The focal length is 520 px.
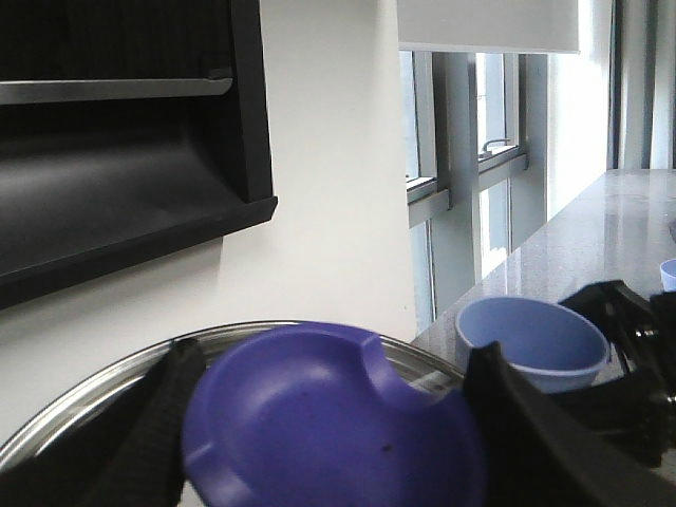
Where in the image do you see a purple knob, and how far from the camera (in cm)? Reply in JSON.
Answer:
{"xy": [317, 418], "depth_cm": 9.9}

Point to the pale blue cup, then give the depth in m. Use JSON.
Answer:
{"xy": [531, 339], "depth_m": 0.350}

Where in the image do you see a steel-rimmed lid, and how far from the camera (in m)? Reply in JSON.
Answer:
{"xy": [96, 386], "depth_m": 0.241}

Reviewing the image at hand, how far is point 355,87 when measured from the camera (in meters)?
0.715

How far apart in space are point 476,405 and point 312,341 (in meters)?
0.034

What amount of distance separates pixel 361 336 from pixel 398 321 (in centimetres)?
77.7

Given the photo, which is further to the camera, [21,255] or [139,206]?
[139,206]

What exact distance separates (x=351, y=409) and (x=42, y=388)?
1.268 ft

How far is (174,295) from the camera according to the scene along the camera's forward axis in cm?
49.8

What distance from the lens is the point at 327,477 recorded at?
0.297ft

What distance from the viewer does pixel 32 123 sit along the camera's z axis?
0.365 meters

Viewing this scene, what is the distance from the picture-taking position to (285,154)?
1.993 feet

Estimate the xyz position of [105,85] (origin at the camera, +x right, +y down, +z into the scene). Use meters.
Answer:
(-0.160, -0.101, 0.360)

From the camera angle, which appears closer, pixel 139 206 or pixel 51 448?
pixel 51 448

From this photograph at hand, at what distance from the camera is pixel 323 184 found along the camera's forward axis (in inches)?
26.53

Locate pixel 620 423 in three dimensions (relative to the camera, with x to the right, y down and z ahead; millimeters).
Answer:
(156, 105, 291)

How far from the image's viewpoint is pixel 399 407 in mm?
100

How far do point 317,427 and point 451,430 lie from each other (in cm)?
2.5

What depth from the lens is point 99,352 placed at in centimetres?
43.7

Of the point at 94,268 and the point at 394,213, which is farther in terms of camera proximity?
the point at 394,213
